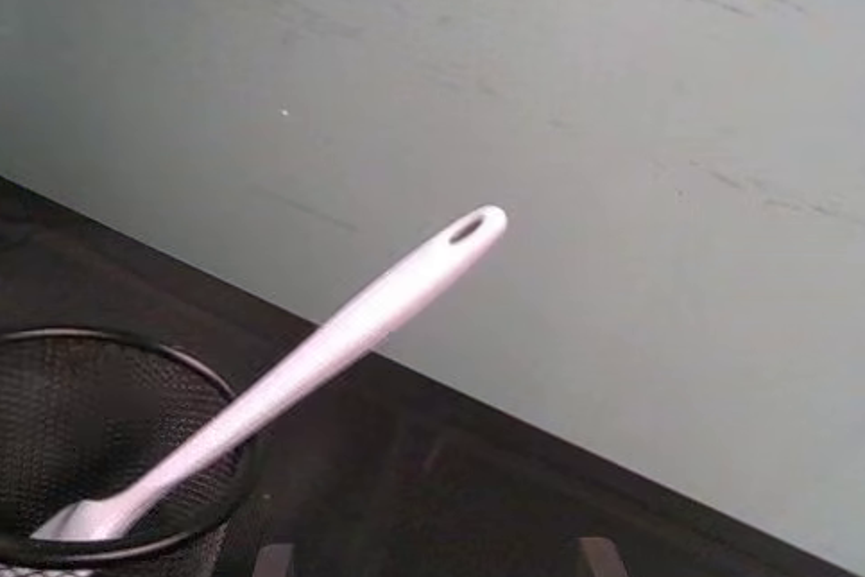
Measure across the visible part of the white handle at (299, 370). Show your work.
Physical size ≈ 13.5 cm
Edges: (124, 506), (504, 213)
Size in the image = √((504 - 124)² + (506 - 213)²) = 480 px
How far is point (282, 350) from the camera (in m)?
0.411
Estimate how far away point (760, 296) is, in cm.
65.4
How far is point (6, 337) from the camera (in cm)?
19.4
